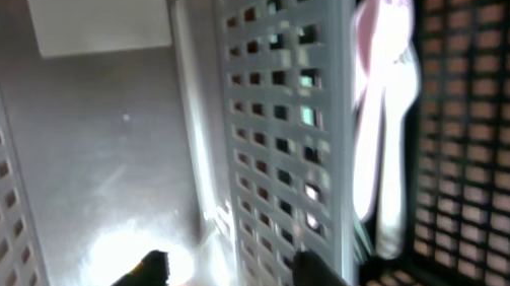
The approach-axis offset between the TCP and the handle at (389, 242) is 10.7 cm.
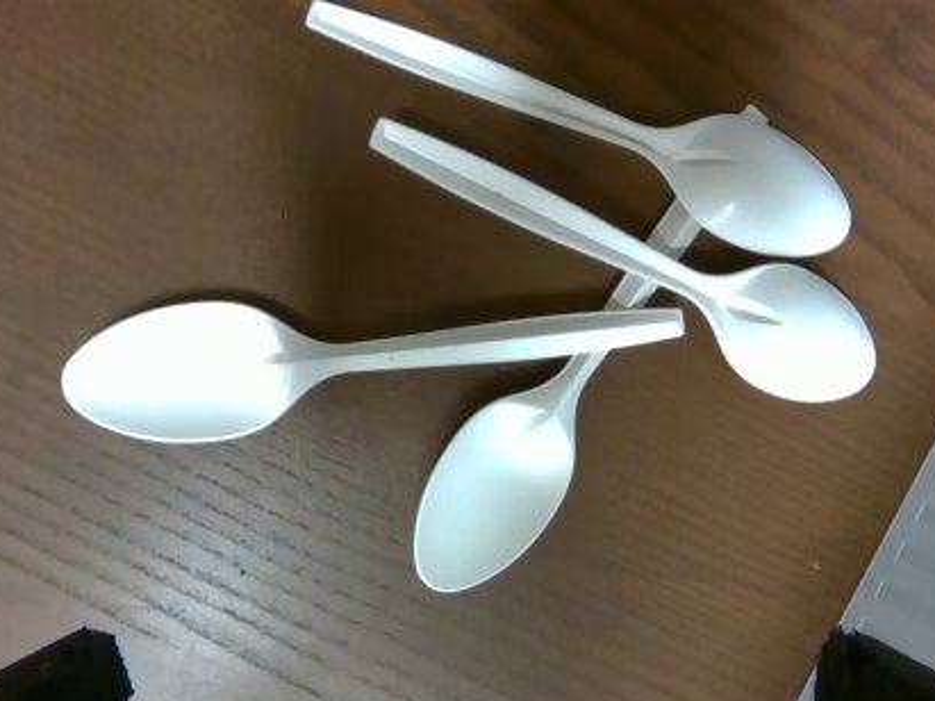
The approach-axis offset between the TCP and the handle at (551, 337) is 12.5 cm.
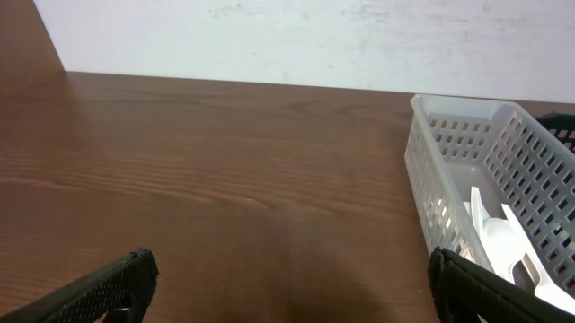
The approach-axis offset between the TCP and the black basket at (555, 121) is 25.2 cm.
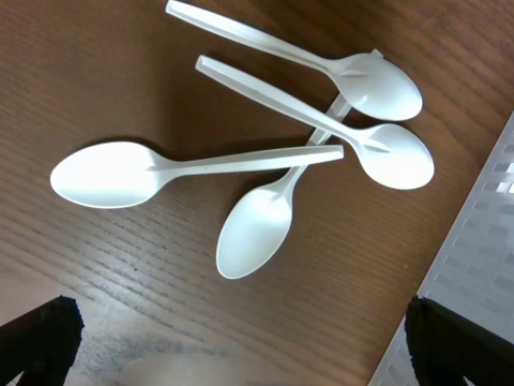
The approach-axis offset between the TCP and the handle at (277, 159) is 12.3 cm.
